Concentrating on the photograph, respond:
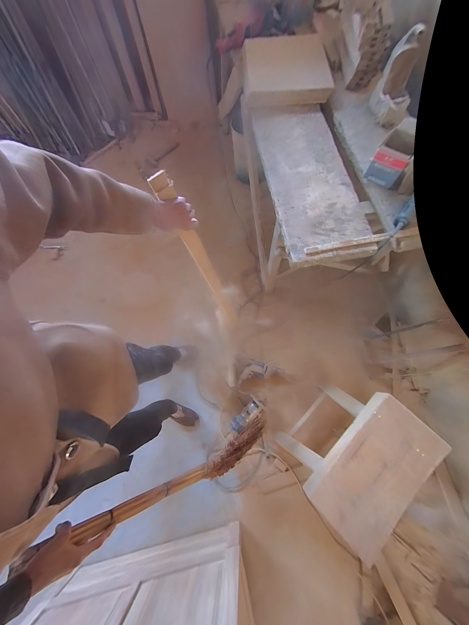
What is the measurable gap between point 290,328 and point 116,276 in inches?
51.36

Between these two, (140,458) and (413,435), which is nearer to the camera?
(413,435)

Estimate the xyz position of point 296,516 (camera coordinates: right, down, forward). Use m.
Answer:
(0.323, 1.068, 1.060)

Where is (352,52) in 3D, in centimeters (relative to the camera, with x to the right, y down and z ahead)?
(52.7, -116.3, 90.5)

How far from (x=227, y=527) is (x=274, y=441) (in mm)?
442

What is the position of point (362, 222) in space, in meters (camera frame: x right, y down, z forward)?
(0.453, -0.320, 0.719)

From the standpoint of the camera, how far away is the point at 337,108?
878 mm

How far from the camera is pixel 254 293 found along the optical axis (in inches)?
55.94

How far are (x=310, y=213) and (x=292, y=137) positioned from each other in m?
0.385

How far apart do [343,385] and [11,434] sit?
1.416 m

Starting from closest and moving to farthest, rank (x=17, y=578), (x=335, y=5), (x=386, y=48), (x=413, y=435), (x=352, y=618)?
(x=17, y=578)
(x=413, y=435)
(x=386, y=48)
(x=352, y=618)
(x=335, y=5)

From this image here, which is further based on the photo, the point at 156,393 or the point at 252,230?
the point at 252,230

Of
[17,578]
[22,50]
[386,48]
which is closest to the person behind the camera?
[17,578]

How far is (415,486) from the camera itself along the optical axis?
647 millimetres

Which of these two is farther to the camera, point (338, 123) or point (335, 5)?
point (335, 5)

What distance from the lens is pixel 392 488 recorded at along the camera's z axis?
645mm

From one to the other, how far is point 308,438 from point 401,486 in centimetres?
53.6

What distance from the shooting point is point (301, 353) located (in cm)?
129.0

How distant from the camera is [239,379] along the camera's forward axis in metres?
1.161

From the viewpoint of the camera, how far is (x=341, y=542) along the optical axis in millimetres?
961

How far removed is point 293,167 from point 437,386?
4.152 feet

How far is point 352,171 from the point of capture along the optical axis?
0.871 metres

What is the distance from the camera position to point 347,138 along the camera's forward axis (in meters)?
0.865
